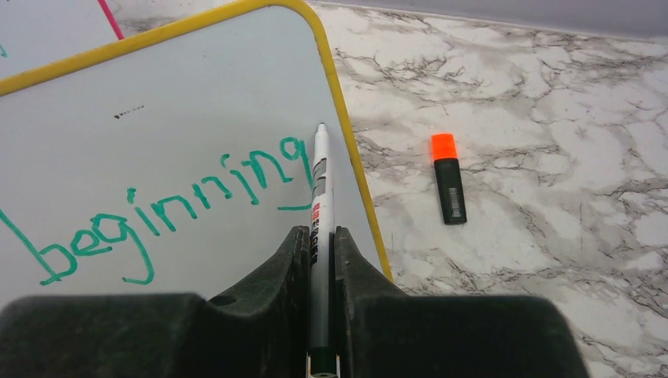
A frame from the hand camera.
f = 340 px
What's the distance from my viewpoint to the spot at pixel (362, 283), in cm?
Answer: Around 8.5 cm.
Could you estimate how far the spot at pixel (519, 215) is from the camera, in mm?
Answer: Around 374 mm.
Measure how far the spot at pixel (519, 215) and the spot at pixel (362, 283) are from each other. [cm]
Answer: Around 34.8 cm.
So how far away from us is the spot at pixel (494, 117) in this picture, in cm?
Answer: Around 42.0 cm.
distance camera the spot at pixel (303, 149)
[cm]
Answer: Around 19.8 cm.
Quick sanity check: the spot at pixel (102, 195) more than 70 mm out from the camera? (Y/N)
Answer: Y.
